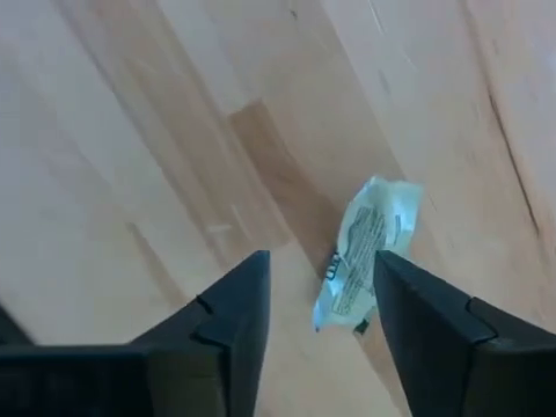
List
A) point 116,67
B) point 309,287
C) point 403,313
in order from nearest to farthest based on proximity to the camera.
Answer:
point 403,313, point 116,67, point 309,287

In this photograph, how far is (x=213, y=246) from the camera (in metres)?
0.130

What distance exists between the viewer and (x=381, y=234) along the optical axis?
12.8 cm

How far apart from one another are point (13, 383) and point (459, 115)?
0.437 ft

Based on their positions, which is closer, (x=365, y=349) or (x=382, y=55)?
(x=382, y=55)

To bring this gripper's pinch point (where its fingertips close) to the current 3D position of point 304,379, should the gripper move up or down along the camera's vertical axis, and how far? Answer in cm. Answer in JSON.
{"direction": "down", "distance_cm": 4.8}

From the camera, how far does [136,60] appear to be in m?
0.115

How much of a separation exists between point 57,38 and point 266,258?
0.292 ft

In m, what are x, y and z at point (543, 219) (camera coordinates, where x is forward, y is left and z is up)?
(0.137, -0.100, -0.004)

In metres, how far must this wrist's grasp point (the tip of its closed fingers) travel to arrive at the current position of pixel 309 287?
0.030

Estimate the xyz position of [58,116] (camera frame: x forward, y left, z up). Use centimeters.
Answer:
(11.7, 6.7, 2.8)

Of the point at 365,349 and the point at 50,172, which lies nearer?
the point at 50,172

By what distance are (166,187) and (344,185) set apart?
5.9 centimetres

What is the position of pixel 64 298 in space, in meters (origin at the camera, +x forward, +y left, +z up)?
(0.131, 0.073, -0.031)

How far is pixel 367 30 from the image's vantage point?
0.383ft

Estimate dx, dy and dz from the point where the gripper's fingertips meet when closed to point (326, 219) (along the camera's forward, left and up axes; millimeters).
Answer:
(22, -1, 14)

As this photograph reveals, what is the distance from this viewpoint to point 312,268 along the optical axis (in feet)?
0.442

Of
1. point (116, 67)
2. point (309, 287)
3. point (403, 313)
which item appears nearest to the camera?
point (403, 313)

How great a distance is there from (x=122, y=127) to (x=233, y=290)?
0.231 ft

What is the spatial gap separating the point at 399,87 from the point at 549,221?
79 mm

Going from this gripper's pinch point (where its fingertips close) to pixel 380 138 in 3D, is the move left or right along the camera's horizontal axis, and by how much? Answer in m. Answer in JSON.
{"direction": "right", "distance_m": 0.019}

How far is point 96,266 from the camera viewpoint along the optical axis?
129 millimetres

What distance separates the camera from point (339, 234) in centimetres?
12.6

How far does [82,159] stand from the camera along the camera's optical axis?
12.1 cm

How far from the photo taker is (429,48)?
0.119 m
